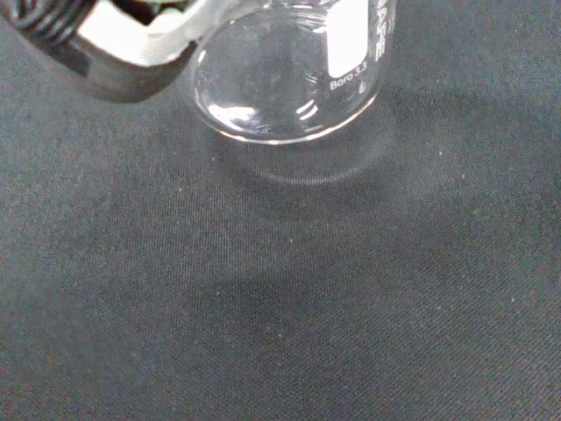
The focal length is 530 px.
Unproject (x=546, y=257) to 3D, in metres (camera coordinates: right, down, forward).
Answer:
(0.070, 0.012, 0.143)

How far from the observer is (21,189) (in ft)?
0.54

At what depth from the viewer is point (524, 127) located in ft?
0.55

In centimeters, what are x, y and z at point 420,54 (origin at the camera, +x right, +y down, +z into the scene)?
(4.8, -5.4, 18.6)

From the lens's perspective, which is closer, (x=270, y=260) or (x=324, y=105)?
(x=270, y=260)

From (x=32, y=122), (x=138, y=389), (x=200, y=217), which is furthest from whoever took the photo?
(x=32, y=122)

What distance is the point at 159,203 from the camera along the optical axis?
0.518ft

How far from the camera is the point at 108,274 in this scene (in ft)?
0.48

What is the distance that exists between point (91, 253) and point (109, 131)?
4.5 centimetres

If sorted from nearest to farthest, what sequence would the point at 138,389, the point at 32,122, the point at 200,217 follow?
1. the point at 138,389
2. the point at 200,217
3. the point at 32,122

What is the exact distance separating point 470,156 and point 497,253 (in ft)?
0.11

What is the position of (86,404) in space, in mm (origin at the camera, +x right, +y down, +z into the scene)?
(-46, 46, 128)

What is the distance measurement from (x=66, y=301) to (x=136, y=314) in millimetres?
20

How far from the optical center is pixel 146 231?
0.15 meters

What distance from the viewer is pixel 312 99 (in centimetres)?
17.0

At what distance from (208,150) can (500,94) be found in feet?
0.32

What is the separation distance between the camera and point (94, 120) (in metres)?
0.18

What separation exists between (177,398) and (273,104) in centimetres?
9.2

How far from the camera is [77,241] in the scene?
0.500ft

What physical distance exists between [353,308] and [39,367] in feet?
0.26

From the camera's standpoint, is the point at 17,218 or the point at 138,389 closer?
the point at 138,389

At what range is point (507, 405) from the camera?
4.84 inches

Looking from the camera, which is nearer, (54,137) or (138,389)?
(138,389)
